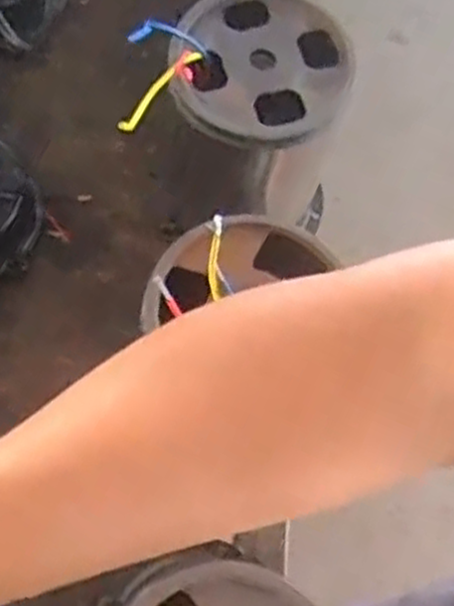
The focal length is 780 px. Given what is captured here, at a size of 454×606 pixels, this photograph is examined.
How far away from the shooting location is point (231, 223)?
0.450 meters

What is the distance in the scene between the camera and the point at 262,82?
49.1 centimetres

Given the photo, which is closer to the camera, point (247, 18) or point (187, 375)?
point (187, 375)

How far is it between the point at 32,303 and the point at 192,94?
0.809 ft

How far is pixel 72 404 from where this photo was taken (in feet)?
0.997

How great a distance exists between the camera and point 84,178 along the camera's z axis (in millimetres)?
663

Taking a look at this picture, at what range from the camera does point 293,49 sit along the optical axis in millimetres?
502

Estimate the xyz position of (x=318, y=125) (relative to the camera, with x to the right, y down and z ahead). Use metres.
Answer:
(0.055, -0.108, 0.475)

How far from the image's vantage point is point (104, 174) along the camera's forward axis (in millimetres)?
668

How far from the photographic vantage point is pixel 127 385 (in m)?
0.300

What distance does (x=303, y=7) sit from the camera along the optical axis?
0.503m

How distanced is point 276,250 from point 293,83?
115mm

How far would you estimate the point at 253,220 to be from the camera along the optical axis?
0.453 m

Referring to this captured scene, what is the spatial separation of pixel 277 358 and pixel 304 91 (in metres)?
0.252

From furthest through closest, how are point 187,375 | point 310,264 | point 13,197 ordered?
1. point 13,197
2. point 310,264
3. point 187,375

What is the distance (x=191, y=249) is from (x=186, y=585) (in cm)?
17.4

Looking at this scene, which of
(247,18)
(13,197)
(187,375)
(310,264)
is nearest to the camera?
(187,375)

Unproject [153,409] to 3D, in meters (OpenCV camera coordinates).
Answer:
(-0.028, 0.040, 0.293)

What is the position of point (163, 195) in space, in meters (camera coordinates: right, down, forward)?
(-0.055, -0.093, 0.662)

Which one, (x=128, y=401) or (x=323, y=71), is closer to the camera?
(x=128, y=401)

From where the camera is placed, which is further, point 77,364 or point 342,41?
point 77,364

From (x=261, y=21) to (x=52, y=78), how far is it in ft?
0.848
